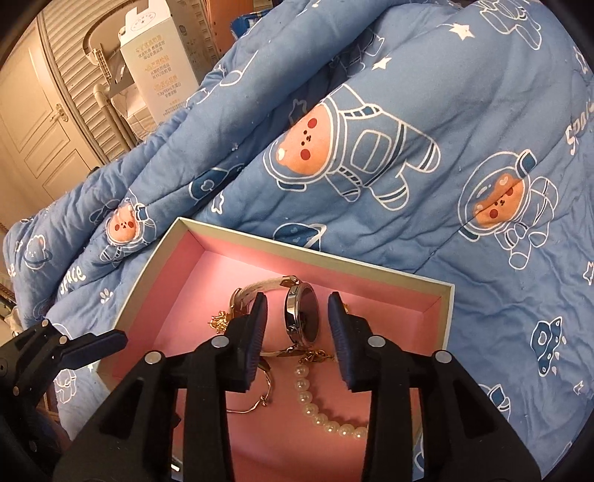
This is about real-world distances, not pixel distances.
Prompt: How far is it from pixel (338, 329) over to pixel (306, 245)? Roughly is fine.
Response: Straight line: 10 cm.

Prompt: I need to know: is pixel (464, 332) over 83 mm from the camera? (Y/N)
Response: Y

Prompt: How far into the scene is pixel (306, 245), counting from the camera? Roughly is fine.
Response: Pixel (306, 245) sits about 18 cm away.

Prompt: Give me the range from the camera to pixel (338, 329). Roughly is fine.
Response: It's 9 cm away.

